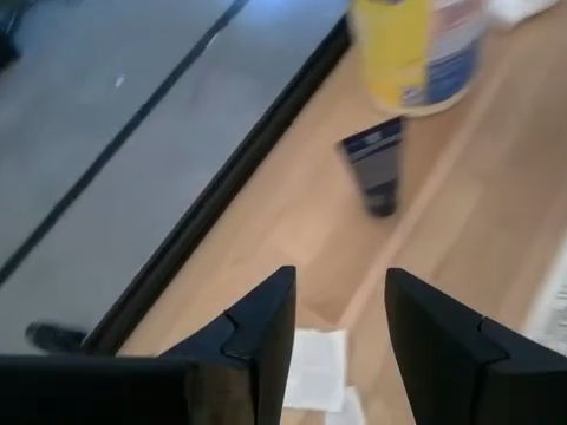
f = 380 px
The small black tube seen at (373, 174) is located 17.3 centimeters from the end effector's fingertips.
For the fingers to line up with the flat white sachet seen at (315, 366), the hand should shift 0.2 centimeters left.
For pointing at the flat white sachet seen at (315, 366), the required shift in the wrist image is down.
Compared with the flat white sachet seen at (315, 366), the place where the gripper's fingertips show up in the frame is higher.
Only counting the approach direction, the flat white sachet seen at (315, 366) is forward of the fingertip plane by 13.0 centimeters.
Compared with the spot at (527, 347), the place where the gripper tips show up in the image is higher.
